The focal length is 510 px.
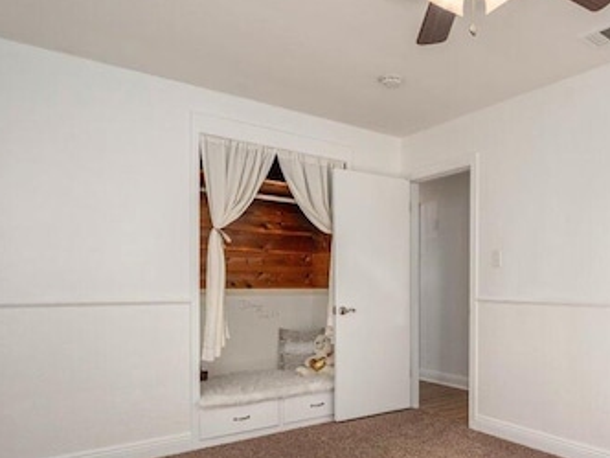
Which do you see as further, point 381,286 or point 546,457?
point 381,286

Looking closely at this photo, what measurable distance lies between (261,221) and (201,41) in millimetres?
2001

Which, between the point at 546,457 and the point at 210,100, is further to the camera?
the point at 210,100

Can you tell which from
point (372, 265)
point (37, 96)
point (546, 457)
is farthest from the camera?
point (372, 265)

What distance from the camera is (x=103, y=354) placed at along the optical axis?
3.27 m

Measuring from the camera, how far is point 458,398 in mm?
4521

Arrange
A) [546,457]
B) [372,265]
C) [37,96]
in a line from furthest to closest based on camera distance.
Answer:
[372,265] → [37,96] → [546,457]

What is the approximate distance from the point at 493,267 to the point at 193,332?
2106 millimetres

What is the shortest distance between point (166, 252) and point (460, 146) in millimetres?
2240

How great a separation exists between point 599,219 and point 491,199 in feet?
2.90

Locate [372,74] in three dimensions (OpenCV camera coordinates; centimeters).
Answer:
(44, -94, 325)

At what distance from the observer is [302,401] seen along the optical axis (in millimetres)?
3819

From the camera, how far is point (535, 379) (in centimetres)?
303

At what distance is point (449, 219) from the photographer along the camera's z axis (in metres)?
5.57

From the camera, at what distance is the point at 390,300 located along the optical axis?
163 inches

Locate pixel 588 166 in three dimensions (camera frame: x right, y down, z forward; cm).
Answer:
(172, -39, 286)

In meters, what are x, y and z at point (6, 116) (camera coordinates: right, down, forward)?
(-1.53, -0.56, 3.22)

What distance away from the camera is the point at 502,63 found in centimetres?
294

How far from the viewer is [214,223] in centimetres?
378

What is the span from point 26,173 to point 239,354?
2.08 metres

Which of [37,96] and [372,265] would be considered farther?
[372,265]

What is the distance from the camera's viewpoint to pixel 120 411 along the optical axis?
326 centimetres

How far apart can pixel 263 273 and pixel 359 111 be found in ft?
5.63
